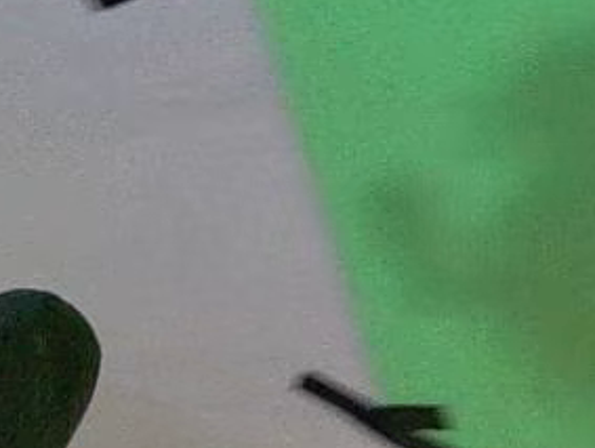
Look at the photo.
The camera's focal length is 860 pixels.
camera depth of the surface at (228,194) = 13.7 inches
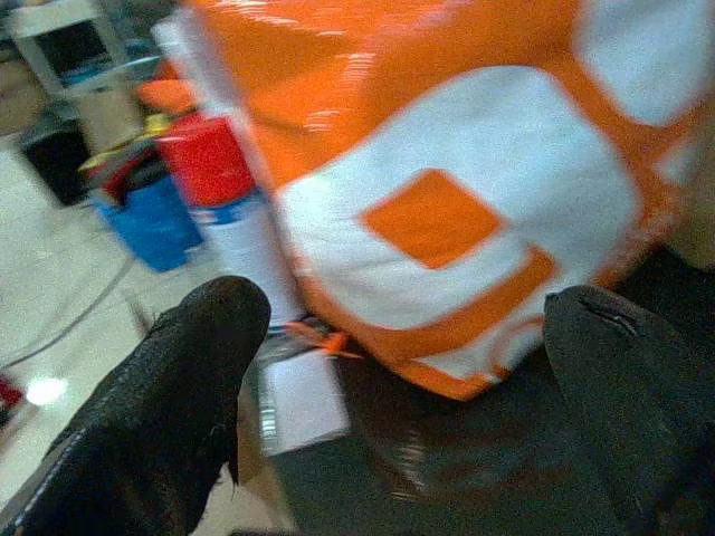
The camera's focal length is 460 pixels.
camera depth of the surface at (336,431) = 12.8 inches
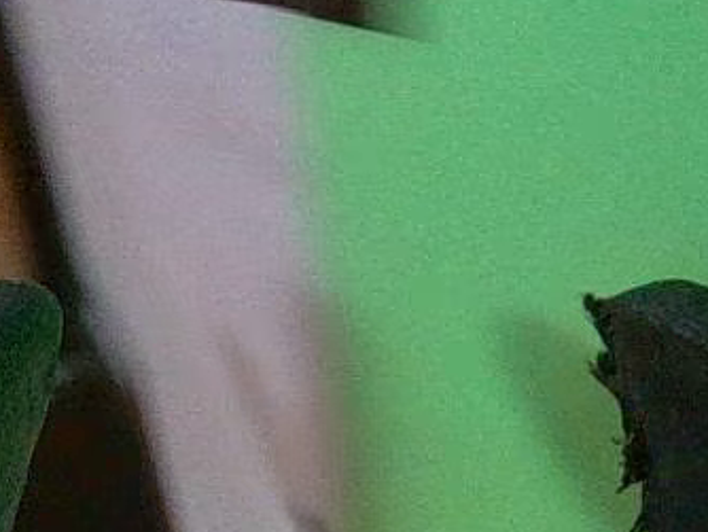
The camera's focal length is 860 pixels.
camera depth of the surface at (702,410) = 3.4 inches
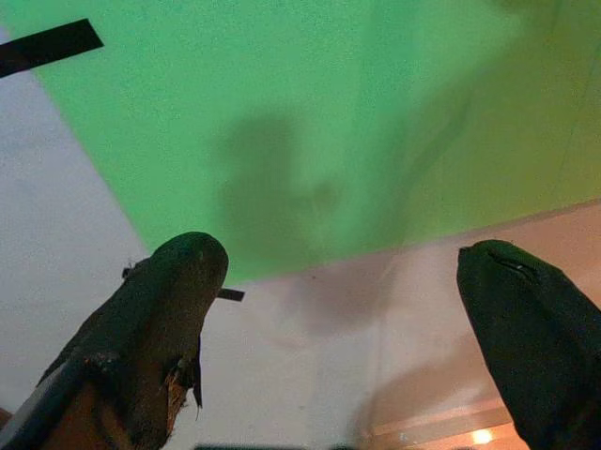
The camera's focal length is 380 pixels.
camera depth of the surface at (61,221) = 12.9 inches
